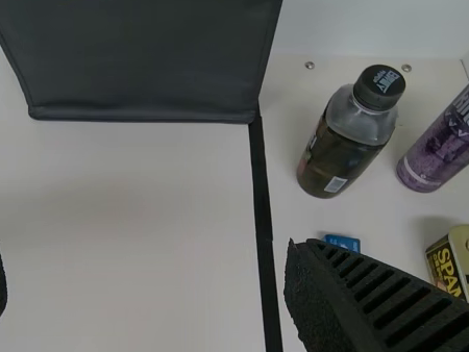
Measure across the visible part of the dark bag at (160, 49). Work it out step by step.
Actual size: about 29.1 cm
Endpoints: (2, 49), (269, 49)
Size in pixels = 269 - 2 = 267 px
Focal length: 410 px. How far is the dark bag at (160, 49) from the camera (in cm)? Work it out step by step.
Depth = focal length * actual size / size in pixels = 410 * 29.1 / 267 = 44.7 cm
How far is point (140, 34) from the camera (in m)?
0.425
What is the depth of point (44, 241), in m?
0.469
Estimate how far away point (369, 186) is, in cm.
50.6
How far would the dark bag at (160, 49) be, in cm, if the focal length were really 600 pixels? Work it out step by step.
Depth = focal length * actual size / size in pixels = 600 * 29.1 / 267 = 65.4 cm
